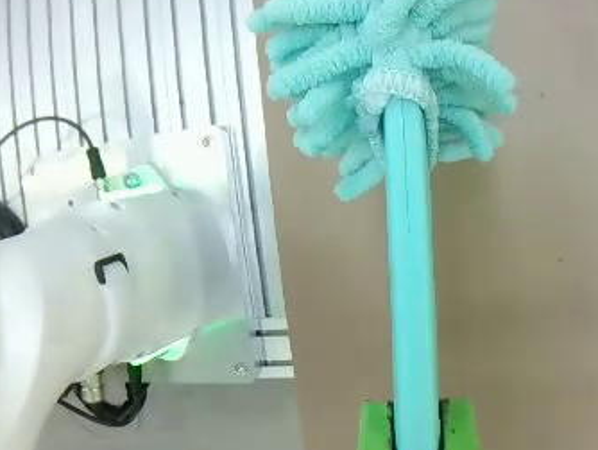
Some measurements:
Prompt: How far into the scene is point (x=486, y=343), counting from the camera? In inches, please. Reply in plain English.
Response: About 15.6 inches from the camera.

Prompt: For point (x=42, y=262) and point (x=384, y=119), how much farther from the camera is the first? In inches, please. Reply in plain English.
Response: Around 10.0 inches deeper.

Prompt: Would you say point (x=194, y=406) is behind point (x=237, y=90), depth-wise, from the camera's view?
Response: yes

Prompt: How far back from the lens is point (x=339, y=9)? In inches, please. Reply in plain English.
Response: Close to 6.0 inches.

